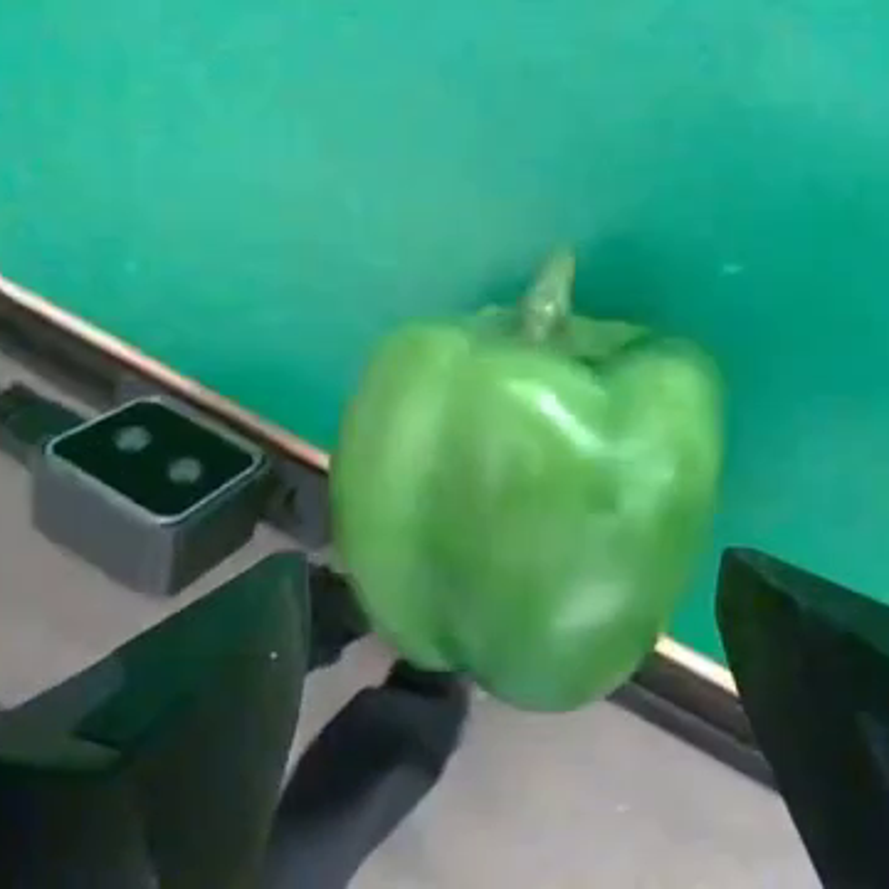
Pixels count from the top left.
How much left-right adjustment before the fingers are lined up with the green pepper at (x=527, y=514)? Just about 0.4 cm to the right.
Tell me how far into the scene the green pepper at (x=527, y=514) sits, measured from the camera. It's about 13.9 cm away.
